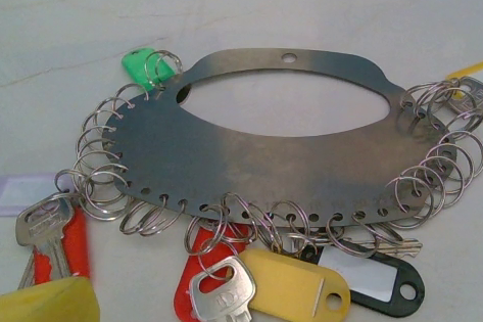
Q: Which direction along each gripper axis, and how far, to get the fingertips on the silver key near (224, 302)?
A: Move the gripper 2.7 centimetres left, 4.7 centimetres down and 4.3 centimetres forward.
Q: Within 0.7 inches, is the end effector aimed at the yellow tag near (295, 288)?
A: no
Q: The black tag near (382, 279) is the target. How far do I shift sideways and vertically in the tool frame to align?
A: In the tool frame, pointing the fingers straight at the black tag near (382, 279) calls for a shift of 3.4 centimetres right and 4.1 centimetres down.
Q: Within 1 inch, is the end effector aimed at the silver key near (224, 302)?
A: no
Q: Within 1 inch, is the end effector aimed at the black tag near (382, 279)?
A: no
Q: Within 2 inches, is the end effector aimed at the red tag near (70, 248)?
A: no
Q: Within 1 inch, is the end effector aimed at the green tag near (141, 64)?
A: no
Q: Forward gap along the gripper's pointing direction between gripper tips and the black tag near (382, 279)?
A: Around 4.9 centimetres forward.
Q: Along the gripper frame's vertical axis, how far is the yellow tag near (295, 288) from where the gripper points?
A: Move the gripper 4.1 centimetres down.
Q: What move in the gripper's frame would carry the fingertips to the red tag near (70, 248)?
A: Measured from the fingertips in the gripper's frame, the red tag near (70, 248) lies 9.6 centimetres left, 4.1 centimetres down and 6.5 centimetres forward.
